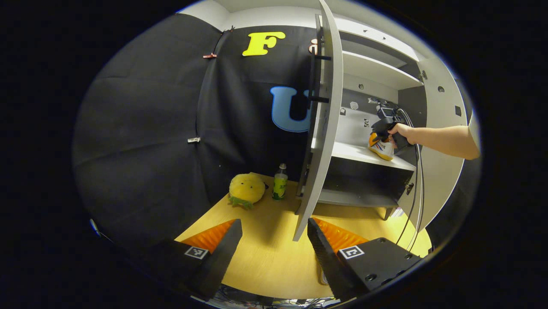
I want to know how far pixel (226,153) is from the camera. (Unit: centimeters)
86.6 centimeters.
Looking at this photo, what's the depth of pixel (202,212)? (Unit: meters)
0.912 meters.
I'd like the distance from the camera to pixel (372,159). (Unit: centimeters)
40.0 centimeters.
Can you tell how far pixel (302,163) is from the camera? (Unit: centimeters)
81.0 centimeters.
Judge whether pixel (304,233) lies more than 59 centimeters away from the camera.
No.
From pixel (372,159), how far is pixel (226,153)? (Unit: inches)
32.1 inches.
